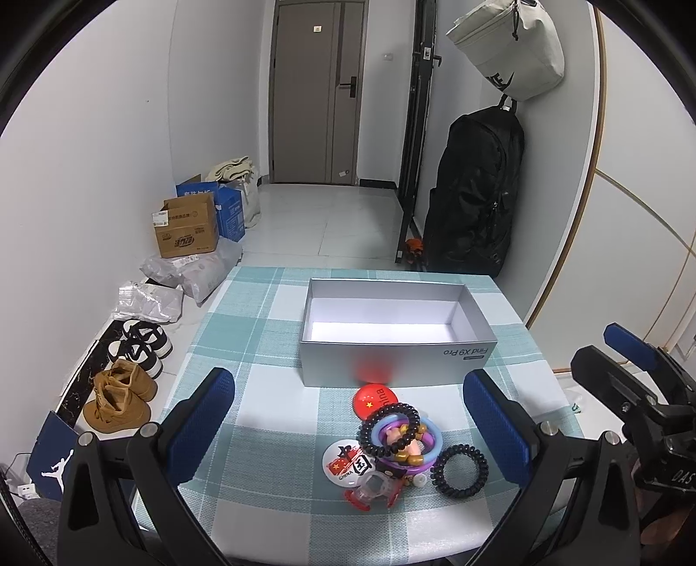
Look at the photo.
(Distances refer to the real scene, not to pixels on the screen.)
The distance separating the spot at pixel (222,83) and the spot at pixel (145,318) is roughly 151.3 centimeters.
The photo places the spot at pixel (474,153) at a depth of 44.5 centimeters.
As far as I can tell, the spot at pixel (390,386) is 25.0 centimeters from the camera.
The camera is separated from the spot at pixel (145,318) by 77.7 centimeters.
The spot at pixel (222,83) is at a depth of 117.8 centimeters.
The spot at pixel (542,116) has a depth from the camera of 34.5 centimeters.
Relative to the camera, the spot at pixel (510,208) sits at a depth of 47.7 centimeters.
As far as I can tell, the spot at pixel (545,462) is 4.7 centimeters from the camera.
